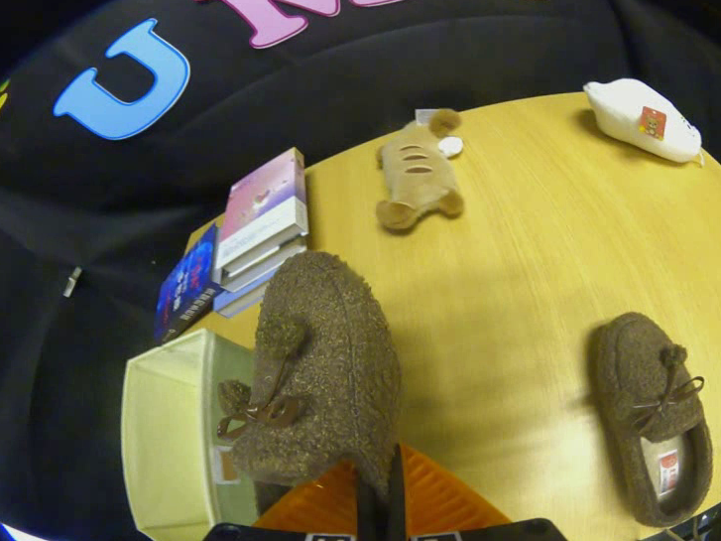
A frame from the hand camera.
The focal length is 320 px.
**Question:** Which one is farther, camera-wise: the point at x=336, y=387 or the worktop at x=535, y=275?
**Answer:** the worktop at x=535, y=275

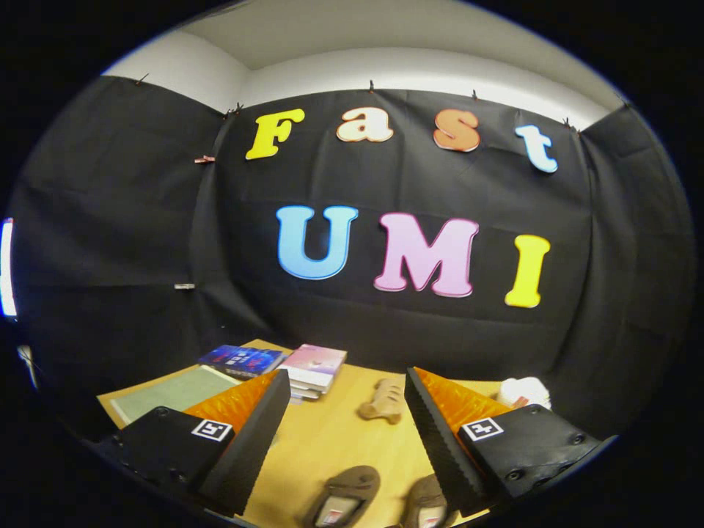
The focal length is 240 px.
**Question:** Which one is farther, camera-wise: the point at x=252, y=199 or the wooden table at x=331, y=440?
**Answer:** the point at x=252, y=199

